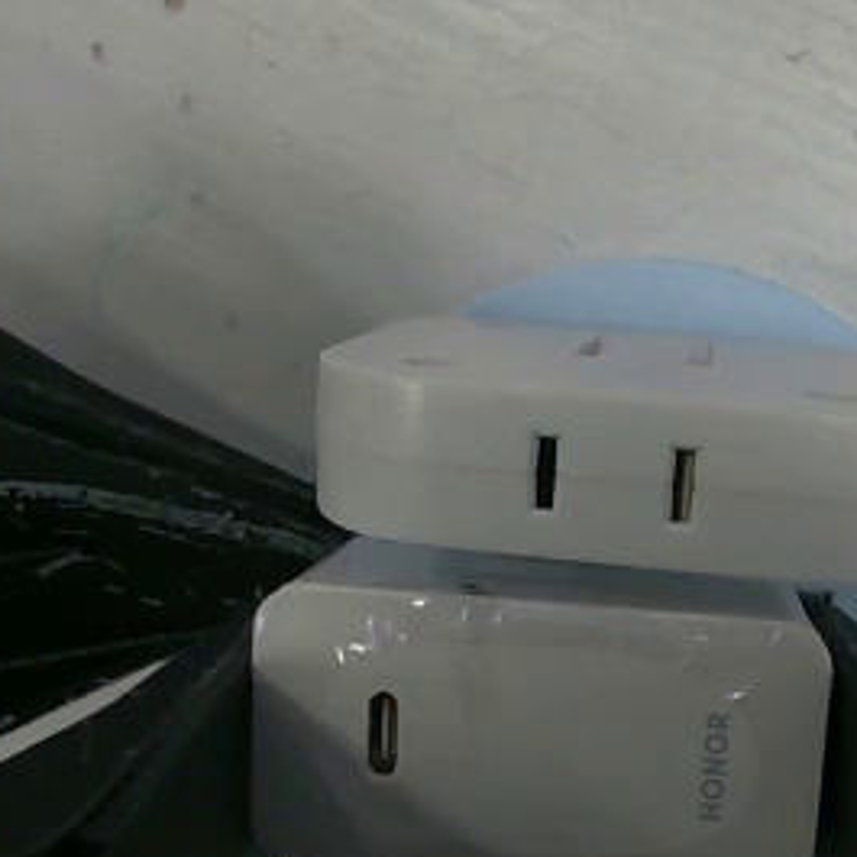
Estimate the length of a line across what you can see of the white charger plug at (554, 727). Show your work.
True size ≈ 5.4 cm
Edges: (254, 695), (820, 757)
Size in pixels = √((820 − 254)² + (757 − 695)²) = 569 px
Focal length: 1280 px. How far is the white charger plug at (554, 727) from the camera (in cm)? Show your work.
Depth = focal length × true size / size in pixels = 1280 × 5.4 / 569 = 12.1 cm
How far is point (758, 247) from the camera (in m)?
0.194
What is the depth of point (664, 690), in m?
0.118
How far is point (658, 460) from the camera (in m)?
0.115
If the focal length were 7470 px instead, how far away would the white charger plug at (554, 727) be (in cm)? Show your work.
Depth = focal length × true size / size in pixels = 7470 × 5.4 / 569 = 70.9 cm
